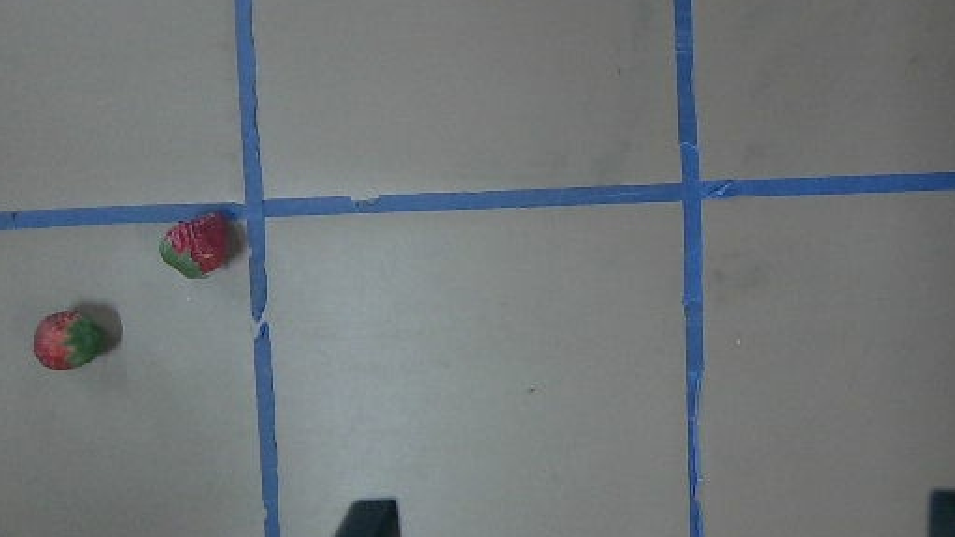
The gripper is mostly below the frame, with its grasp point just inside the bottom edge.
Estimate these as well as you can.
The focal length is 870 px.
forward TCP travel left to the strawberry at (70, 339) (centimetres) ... 29.8
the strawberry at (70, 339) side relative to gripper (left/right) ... left
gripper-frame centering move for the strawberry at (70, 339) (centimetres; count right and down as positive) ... (-29.6, 4.7)
